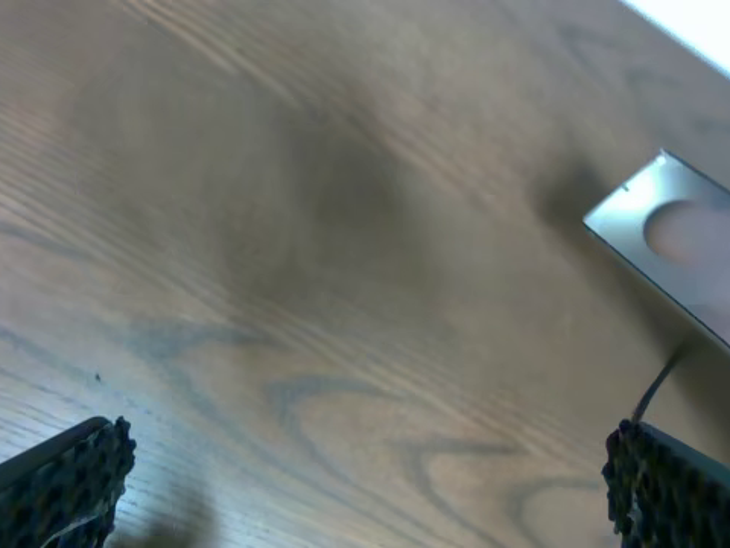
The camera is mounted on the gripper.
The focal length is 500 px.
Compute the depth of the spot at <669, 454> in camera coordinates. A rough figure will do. 0.08 metres from the camera.
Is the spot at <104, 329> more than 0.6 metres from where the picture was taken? No
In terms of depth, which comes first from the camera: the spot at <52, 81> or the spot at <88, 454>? The spot at <88, 454> is closer to the camera.
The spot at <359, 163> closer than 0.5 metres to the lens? Yes
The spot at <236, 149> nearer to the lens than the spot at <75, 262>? No
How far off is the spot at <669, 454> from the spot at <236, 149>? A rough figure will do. Close to 0.36 metres.
